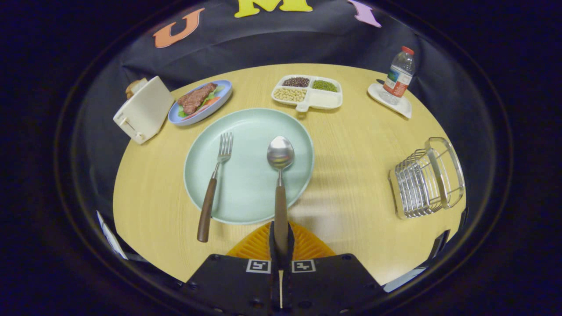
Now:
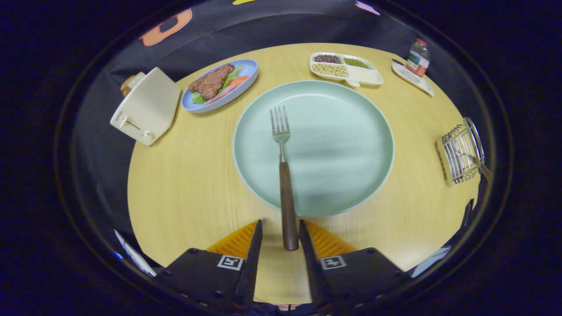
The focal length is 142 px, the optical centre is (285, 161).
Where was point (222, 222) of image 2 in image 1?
[173, 215]
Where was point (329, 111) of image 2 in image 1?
[268, 138]
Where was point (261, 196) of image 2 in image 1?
[194, 199]
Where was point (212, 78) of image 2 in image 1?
[195, 95]
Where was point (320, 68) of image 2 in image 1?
[282, 92]
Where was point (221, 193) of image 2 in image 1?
[177, 193]
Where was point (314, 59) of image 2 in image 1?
[283, 82]
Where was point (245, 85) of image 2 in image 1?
[214, 106]
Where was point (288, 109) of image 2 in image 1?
[235, 134]
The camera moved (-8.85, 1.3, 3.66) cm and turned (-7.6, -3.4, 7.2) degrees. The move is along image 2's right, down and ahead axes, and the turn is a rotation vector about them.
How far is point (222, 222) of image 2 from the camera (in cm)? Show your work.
Same point in image 1: (173, 215)
Lens distortion: too large to triangulate
Estimated depth: about 16.1 cm
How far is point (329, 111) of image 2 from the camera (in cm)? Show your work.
Same point in image 1: (268, 138)
Lens distortion: too large to triangulate
Estimated depth: about 19.4 cm
